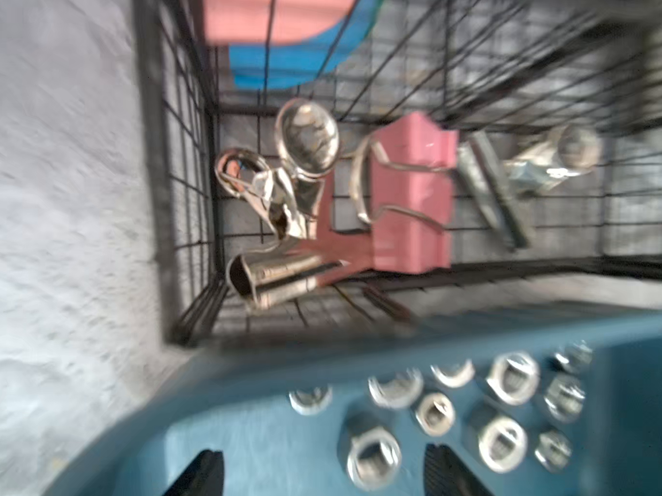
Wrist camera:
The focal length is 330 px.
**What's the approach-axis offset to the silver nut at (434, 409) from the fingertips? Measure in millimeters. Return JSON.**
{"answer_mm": 45}

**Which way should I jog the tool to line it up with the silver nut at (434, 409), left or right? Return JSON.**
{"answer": "right"}

